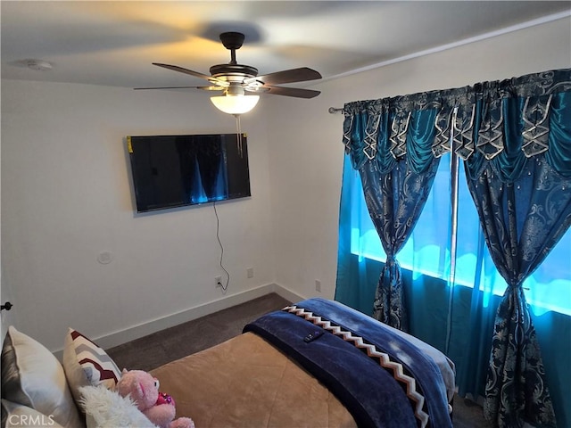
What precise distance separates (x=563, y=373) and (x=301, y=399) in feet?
5.09

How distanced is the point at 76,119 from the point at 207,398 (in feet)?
8.04

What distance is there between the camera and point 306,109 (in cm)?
327

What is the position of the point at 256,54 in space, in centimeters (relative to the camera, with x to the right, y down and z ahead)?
(-18, -101, 209)

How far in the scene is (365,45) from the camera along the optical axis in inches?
78.6

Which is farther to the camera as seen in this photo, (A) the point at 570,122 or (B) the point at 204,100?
(B) the point at 204,100

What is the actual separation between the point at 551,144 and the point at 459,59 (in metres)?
0.79

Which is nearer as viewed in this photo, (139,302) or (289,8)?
(289,8)

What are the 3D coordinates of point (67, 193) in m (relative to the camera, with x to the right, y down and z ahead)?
(-1.83, -0.18, 2.75)

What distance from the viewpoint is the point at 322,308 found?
7.19 feet

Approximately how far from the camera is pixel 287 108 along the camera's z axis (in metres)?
3.48

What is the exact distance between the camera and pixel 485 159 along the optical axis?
6.57 feet

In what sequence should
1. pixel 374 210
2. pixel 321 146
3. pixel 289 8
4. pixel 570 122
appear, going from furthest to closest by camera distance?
pixel 321 146, pixel 374 210, pixel 570 122, pixel 289 8

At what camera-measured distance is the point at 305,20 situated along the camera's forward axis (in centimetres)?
154

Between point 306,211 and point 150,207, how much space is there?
1.56 meters

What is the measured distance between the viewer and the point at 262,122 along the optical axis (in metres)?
3.77

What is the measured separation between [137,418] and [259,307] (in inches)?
108

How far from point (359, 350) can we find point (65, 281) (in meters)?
2.55

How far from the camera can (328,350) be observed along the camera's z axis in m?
1.75

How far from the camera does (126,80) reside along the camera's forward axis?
2.66 meters

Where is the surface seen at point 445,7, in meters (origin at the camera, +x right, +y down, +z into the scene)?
(0.72, -0.93, 1.47)

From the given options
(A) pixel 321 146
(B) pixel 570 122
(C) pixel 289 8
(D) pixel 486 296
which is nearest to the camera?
(C) pixel 289 8

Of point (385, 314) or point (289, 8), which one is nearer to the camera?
point (289, 8)
